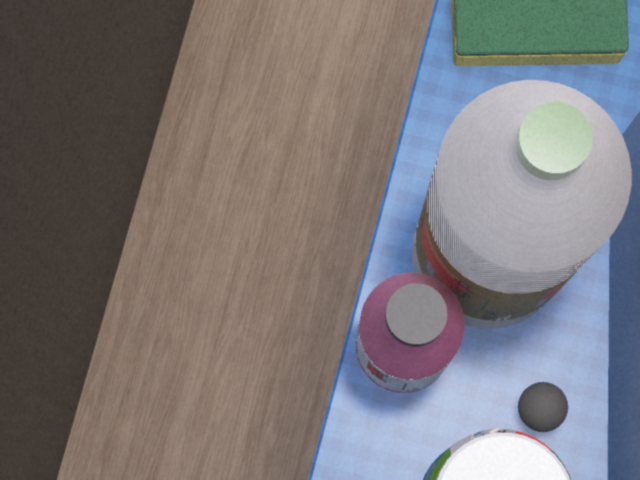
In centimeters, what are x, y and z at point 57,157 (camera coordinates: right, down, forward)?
(-21.0, -6.6, 145.3)

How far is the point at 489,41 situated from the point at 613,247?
13.7 cm

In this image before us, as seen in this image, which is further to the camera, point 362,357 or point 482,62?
point 482,62

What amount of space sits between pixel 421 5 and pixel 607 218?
1.18m

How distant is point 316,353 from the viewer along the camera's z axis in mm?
1905

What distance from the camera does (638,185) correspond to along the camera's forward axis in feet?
3.14

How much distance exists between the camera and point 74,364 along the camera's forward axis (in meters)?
1.80

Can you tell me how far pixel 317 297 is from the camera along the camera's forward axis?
75.37 inches

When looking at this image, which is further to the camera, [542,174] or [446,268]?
[446,268]

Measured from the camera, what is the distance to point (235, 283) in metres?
1.92

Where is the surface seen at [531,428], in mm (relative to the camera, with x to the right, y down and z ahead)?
(118, 106, 1019)

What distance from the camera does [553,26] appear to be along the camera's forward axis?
1041 millimetres

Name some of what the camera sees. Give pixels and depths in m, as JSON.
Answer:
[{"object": "bottle", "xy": [521, 199], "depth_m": 0.777}]

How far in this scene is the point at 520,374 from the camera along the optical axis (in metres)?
1.04

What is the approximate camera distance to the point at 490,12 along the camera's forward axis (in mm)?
1042

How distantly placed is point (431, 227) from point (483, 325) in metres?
0.15

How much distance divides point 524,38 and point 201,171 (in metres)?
0.93

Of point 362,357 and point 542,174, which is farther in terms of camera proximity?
point 362,357
